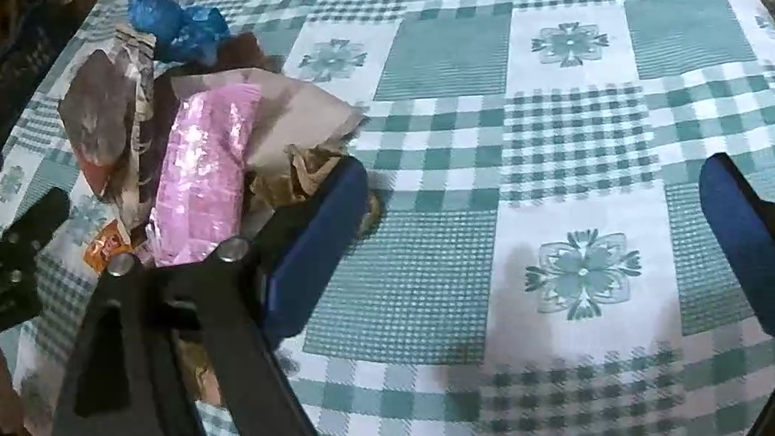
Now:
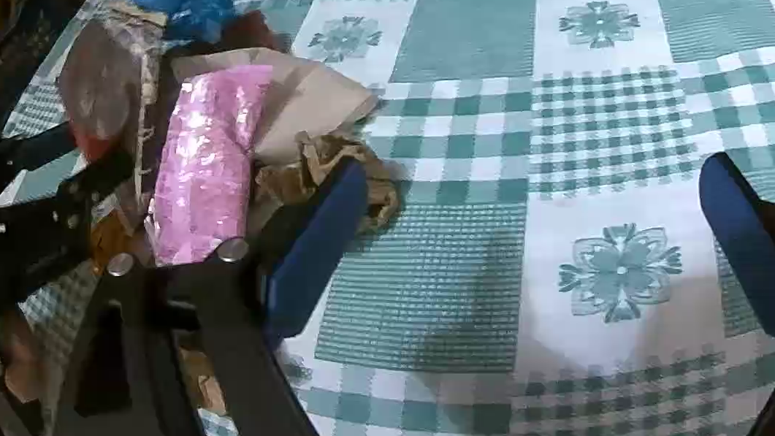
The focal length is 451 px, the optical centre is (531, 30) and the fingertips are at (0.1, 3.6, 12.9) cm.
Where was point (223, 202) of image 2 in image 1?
[219, 209]
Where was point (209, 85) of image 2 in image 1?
[205, 102]
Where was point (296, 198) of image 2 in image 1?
[288, 204]
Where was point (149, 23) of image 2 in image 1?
[143, 43]
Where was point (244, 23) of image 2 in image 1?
[237, 44]
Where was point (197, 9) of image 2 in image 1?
[194, 33]
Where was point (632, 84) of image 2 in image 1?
[598, 100]
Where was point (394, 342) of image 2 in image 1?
[375, 336]
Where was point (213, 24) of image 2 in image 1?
[209, 47]
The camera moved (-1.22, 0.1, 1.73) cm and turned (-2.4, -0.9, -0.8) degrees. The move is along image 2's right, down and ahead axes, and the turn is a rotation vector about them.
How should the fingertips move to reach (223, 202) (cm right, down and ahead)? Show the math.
In image 1: (219, 209)
Lens distortion: too large to triangulate
Estimated depth ~ 15.3 cm
Right of the camera ~ -13.6 cm
Down from the camera ~ 7.6 cm
Offset = (right, down, depth) - fingertips = (-13.6, 7.6, 15.3) - (0.1, 3.6, 12.9) = (-13.7, 4.0, 2.4) cm
Between the fingers? no
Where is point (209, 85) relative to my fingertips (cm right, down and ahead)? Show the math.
In image 1: (205, 102)
Lens distortion: too large to triangulate
Estimated depth ~ 17.2 cm
Right of the camera ~ -15.3 cm
Down from the camera ~ 2.6 cm
Offset = (right, down, depth) - fingertips = (-15.3, 2.6, 17.2) - (0.1, 3.6, 12.9) = (-15.4, -1.0, 4.3) cm
Between the fingers? no
